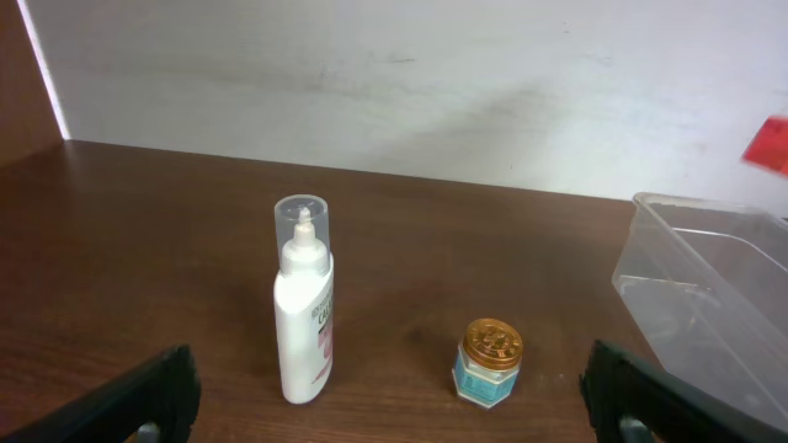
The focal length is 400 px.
1. If the gripper closed right now aiming at the white bottle at (304, 277), on which side of the white bottle at (304, 277), from the camera's view, would the gripper close, right or left?
A) left B) right
B) right
2. If someone blew on the container at (702, 270) from the side facing the middle of the photo, which way would it drift in the image, left or right?
A) left B) right
B) right
